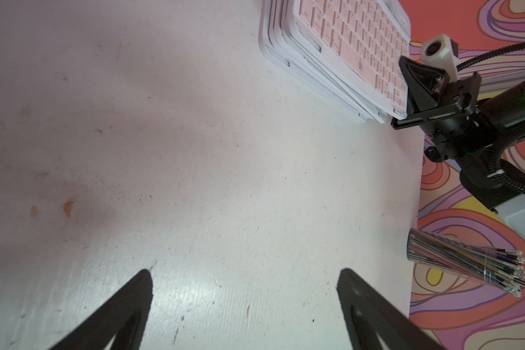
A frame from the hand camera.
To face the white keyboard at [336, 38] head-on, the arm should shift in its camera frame up.
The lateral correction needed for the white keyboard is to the right.
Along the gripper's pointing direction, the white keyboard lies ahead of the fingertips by 177mm.
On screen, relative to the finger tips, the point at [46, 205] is higher.
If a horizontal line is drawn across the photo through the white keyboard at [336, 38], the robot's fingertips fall below it.
